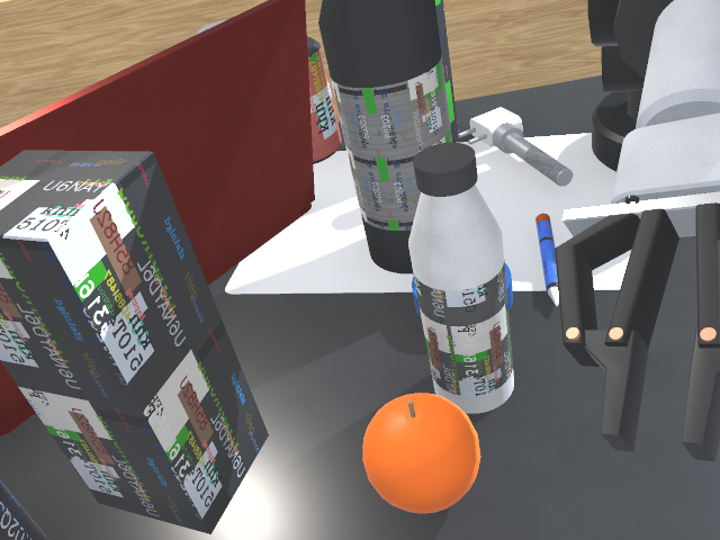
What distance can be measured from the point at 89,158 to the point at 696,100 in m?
0.253

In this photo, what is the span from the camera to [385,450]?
33.5 cm

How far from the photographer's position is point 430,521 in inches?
13.99

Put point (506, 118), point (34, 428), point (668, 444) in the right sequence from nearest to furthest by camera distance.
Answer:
point (668, 444), point (34, 428), point (506, 118)

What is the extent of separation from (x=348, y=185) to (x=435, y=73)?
0.218 meters

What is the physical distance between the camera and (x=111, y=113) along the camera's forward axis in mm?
409

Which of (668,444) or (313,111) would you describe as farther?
(313,111)

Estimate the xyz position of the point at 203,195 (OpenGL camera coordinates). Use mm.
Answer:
(-115, 55, -505)

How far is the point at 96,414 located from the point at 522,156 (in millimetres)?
421

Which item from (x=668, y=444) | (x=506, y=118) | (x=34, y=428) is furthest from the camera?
(x=506, y=118)

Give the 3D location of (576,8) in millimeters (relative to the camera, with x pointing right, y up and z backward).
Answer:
(296, 358, -946)

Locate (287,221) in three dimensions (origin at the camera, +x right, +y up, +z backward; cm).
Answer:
(-6.4, 4.3, -60.8)

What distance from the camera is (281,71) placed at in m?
0.508

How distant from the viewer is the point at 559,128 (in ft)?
2.174

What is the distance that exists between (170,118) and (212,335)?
0.164m

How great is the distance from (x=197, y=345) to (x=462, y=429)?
0.139 meters

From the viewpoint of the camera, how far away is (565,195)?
570 millimetres

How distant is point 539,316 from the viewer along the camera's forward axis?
0.461m

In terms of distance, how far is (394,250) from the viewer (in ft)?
1.688

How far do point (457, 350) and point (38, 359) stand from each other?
21.0 cm

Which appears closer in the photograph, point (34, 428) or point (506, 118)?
point (34, 428)

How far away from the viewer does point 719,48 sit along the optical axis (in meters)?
0.254
